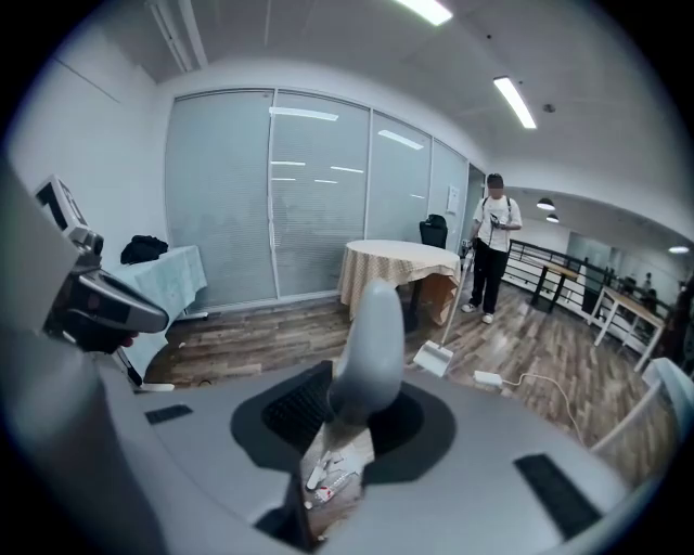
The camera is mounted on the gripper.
real distance pixel (426,169) to pixel (299,302): 2.56 meters
farther one between pixel (465,347) and pixel (299,302): pixel (299,302)
pixel (240,178) / pixel (426,253) distance: 1.81 meters
farther of pixel (449,345) and pixel (251,265): pixel (251,265)
nearest pick (pixel (426,169), pixel (240,178)): pixel (240,178)
measured depth of pixel (426,253): 1.24 meters
pixel (251,265) distance from pixel (449,345): 2.07 meters
